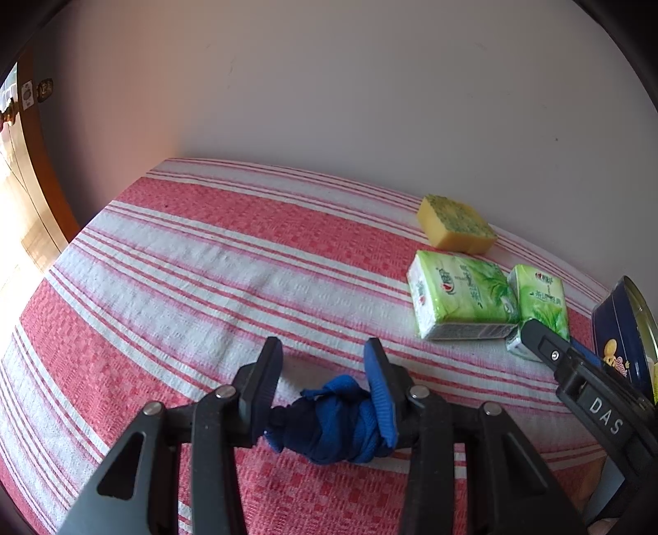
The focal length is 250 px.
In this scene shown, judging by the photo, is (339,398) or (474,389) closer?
(339,398)

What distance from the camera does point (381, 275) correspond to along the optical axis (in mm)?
169

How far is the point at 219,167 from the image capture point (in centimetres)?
24.9

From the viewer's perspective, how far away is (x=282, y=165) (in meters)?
0.271

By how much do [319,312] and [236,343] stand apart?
5.0cm

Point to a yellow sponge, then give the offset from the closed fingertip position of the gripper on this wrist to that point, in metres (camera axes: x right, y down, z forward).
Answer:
(457,224), offset (0.112, -0.082, 0.052)

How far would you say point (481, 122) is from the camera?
0.573 feet

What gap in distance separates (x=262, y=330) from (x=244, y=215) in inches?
4.19

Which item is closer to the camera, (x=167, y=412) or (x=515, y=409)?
(x=167, y=412)

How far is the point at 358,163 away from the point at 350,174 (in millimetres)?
17

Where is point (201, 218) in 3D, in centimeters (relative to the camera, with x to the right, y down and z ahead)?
(-10.0, -5.3, 18.8)

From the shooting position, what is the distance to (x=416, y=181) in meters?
0.247

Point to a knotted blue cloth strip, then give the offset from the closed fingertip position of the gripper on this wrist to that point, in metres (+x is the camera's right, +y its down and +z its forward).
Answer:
[341,420], offset (0.008, 0.019, -0.044)

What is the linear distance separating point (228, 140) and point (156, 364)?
0.264 meters

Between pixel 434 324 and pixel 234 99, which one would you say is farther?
pixel 234 99

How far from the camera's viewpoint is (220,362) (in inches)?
4.62

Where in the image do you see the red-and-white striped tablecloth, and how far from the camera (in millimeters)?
(206, 268), 155 millimeters

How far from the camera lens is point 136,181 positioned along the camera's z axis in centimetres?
23.0

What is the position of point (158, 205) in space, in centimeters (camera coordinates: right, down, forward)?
(-15.6, -7.2, 19.6)

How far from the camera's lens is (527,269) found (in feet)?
0.497
